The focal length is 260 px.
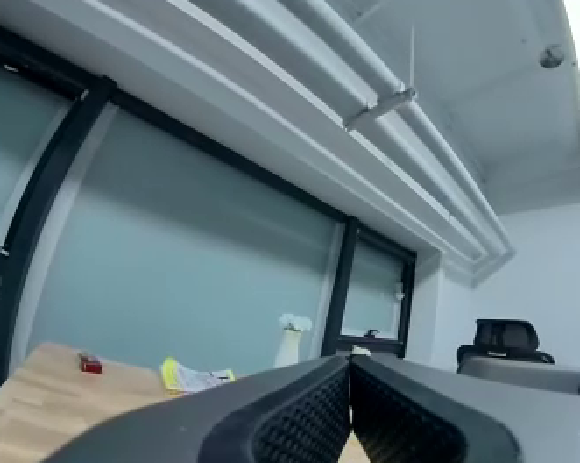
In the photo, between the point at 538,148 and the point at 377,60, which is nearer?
the point at 377,60

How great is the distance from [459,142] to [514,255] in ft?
4.419

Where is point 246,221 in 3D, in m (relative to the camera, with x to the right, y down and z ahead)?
(-0.235, -0.051, 1.427)

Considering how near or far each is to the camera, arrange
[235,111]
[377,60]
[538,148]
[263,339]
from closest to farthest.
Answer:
[377,60], [235,111], [263,339], [538,148]

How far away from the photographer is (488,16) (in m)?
1.208

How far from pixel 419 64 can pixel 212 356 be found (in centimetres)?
252.9

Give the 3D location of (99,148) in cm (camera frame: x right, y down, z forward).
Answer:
(-85.5, -35.1, 104.9)

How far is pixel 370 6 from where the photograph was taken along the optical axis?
4.804 feet

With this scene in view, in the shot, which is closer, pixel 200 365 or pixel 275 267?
pixel 200 365

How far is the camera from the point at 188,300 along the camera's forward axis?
1.215 meters

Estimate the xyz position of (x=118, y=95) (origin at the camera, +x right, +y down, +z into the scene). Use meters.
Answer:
(-0.801, -0.596, 1.051)

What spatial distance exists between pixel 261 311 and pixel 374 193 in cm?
96.8

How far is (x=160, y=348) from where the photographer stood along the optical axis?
3.651 ft

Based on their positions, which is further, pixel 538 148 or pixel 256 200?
pixel 538 148

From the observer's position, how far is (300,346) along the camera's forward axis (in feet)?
4.998

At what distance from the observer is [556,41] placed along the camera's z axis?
3.529 feet

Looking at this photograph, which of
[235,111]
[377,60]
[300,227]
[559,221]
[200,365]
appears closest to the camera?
[377,60]

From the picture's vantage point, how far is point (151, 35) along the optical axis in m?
0.889

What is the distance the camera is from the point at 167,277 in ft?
3.859

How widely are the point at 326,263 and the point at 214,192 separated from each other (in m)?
0.831

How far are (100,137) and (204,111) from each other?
48.5cm

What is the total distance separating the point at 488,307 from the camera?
220.4 cm

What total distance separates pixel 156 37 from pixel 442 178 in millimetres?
1716
